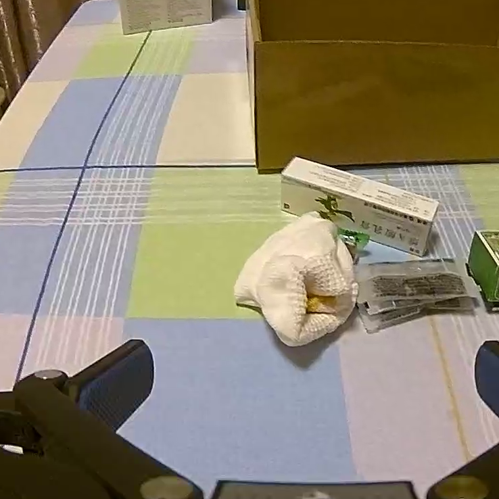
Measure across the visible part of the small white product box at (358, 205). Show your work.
Physical size ≈ 12.5 cm
Edges: (281, 181), (430, 228)
Size in the image = √((430 - 281)² + (228 - 181)²) = 156 px
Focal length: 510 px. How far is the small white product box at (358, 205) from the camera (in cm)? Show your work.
Distance from the camera = focal length × physical size / size in the image = 510 × 12.5 / 156 = 40.9 cm
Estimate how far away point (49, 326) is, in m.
0.321
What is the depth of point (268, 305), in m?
0.305
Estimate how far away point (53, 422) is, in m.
0.073
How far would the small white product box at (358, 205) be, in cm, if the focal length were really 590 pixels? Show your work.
Distance from the camera = focal length × physical size / size in the image = 590 × 12.5 / 156 = 47.3 cm
